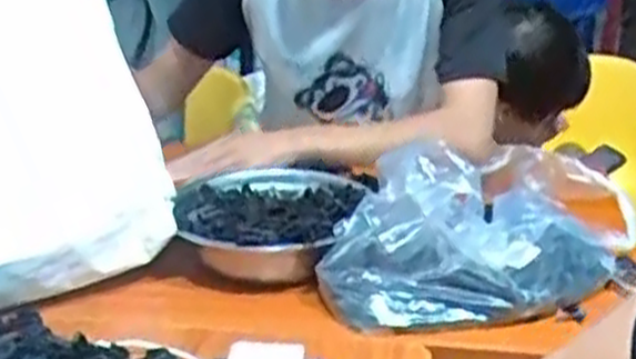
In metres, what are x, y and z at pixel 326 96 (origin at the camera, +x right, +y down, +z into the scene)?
(0.012, -0.115, 1.221)

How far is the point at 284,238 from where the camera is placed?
0.788 metres

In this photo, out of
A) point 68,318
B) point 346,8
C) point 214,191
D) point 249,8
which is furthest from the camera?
point 249,8

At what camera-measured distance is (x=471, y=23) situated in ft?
3.836

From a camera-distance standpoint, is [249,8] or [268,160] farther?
[249,8]

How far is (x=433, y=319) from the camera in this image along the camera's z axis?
742 millimetres

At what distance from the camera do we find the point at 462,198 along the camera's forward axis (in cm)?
72.6

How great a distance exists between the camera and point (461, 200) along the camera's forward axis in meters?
0.726

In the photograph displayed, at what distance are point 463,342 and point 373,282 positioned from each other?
0.091 m

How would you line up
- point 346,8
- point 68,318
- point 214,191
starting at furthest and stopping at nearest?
point 346,8 → point 214,191 → point 68,318

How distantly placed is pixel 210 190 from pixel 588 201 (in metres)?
0.415

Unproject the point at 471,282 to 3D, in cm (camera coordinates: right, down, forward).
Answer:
(13.0, 8.8, 74.9)

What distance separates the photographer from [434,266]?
745mm

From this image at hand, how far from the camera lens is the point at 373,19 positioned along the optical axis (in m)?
1.157

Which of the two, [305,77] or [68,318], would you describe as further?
[305,77]

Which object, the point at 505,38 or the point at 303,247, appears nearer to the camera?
the point at 303,247

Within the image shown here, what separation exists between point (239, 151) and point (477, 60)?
355 mm

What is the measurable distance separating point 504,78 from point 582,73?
172 millimetres

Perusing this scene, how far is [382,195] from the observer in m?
0.813

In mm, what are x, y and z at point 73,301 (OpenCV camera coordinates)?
(-213, 107, 785)

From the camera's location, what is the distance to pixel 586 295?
800mm

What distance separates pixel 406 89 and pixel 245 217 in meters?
0.428

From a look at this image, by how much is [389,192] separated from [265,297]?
14.5cm
